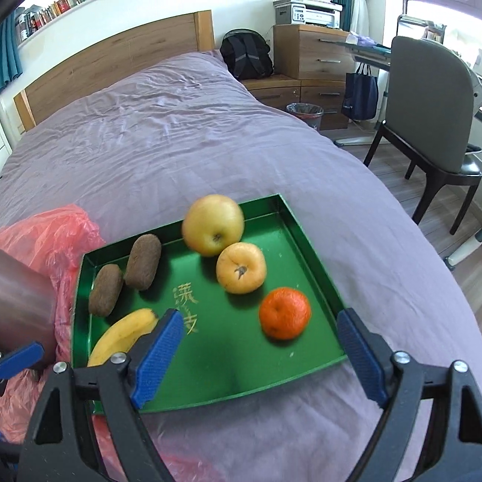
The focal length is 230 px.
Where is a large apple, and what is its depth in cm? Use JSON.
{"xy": [214, 221], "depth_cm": 22.8}
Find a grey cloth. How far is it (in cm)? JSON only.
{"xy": [177, 132], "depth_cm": 49.2}
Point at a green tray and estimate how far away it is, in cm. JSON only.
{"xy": [226, 359], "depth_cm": 19.9}
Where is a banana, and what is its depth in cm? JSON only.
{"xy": [123, 333], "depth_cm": 18.6}
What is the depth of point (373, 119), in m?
1.351
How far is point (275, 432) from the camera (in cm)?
14.8
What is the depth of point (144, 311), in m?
0.205
